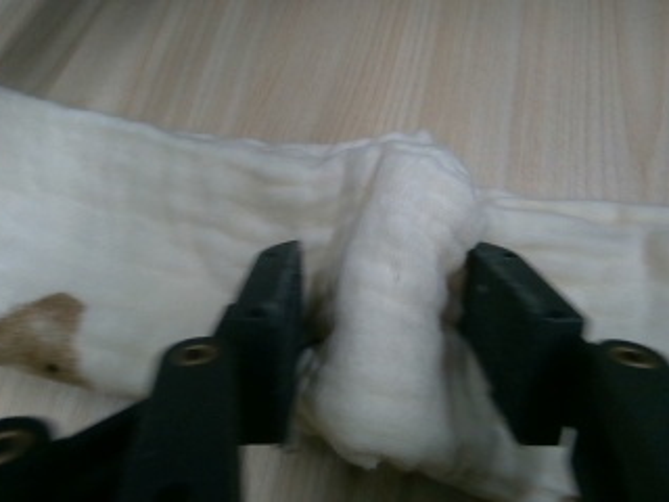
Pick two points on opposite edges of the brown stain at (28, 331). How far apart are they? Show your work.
Real size: about 1.4 cm
Edge pixels: (19, 366), (37, 299)
Size in pixels = sqrt((37 - 19)^2 + (366 - 299)^2) = 69 px
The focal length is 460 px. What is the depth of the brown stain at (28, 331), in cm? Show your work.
Distance from the camera = focal length * real size / size in pixels = 460 * 1.4 / 69 = 9.3 cm
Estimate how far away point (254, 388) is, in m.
0.07
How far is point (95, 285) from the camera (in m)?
0.10
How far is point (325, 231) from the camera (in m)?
0.10
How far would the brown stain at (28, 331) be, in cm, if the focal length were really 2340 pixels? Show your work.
Distance from the camera = focal length * real size / size in pixels = 2340 * 1.4 / 69 = 47.5 cm
